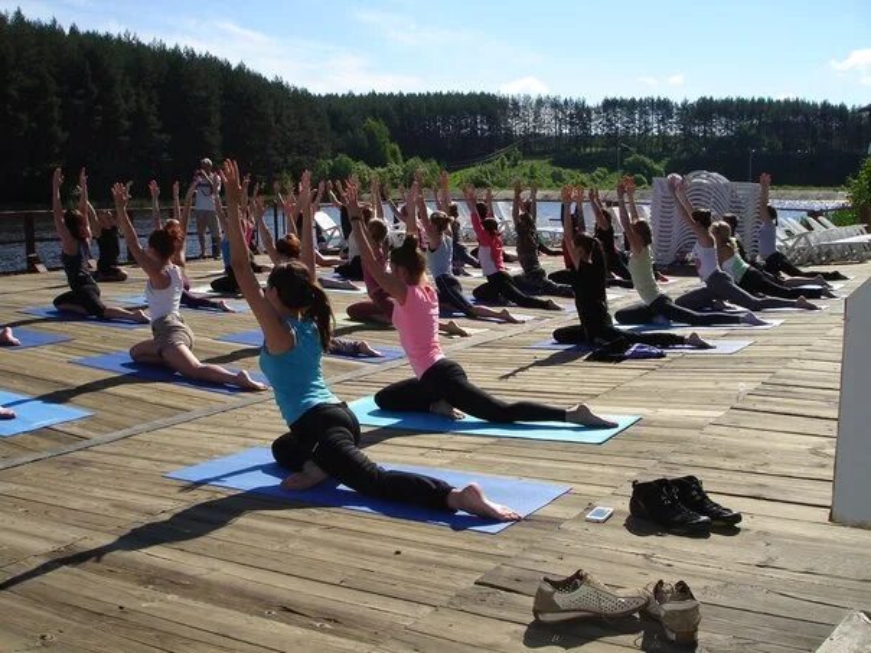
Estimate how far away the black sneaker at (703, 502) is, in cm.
389.8
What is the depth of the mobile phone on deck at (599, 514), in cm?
401.2
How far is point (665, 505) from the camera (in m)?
3.87
